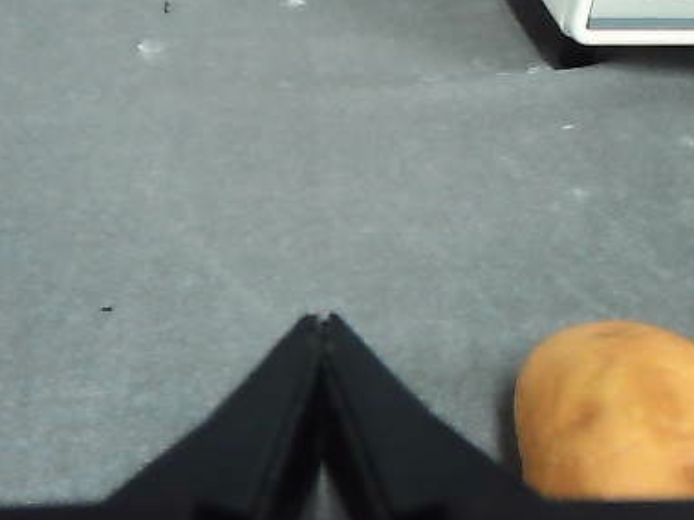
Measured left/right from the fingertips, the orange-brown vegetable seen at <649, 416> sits 0.073 m right.
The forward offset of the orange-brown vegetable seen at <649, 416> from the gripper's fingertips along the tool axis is 0.052 m.
